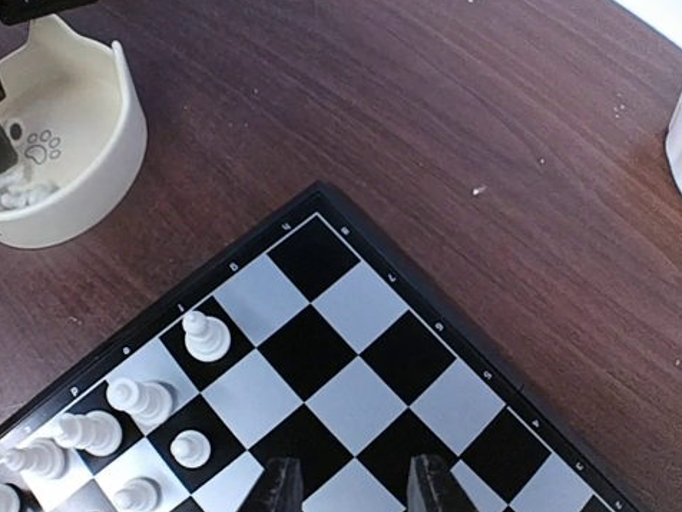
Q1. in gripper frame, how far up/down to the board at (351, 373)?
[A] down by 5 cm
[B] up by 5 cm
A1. A

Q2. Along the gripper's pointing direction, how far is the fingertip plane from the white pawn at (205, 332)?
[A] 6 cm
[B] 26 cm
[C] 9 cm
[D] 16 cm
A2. C

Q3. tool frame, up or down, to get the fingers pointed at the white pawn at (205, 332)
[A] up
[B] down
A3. B

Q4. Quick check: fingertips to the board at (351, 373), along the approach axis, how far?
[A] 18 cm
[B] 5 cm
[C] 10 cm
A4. C

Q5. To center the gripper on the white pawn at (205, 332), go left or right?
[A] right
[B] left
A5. B

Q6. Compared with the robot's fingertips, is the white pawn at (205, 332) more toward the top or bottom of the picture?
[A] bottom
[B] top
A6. B

